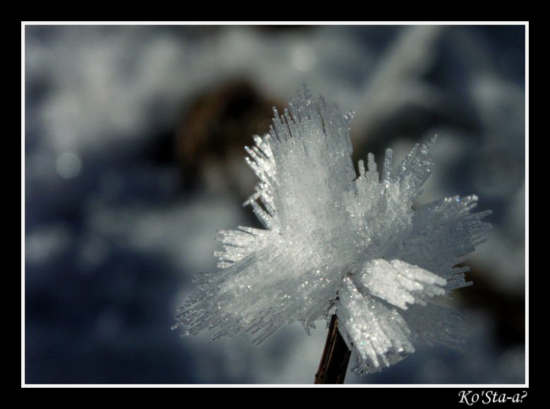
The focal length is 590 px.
width of the snow crystal located at (339, 245)? A rough figure will do. Say it as you would aloud.
Answer: thirty-four millimetres
